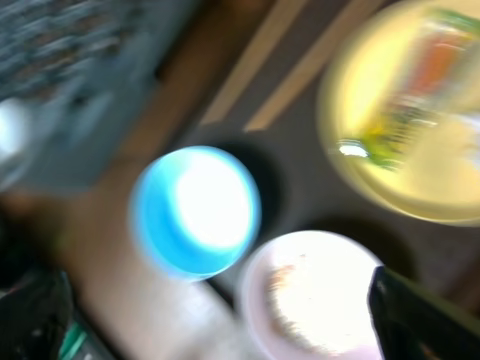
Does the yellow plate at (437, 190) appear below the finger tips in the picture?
no
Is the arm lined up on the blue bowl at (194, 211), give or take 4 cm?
no
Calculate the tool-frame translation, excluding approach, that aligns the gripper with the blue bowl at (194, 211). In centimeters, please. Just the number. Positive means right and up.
-2.1, -10.2
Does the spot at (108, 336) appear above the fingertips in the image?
no
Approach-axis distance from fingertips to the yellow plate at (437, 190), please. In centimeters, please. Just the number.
16.9
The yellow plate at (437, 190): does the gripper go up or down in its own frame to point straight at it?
down
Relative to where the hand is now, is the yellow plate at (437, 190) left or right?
right
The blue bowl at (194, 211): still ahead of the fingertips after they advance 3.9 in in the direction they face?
yes
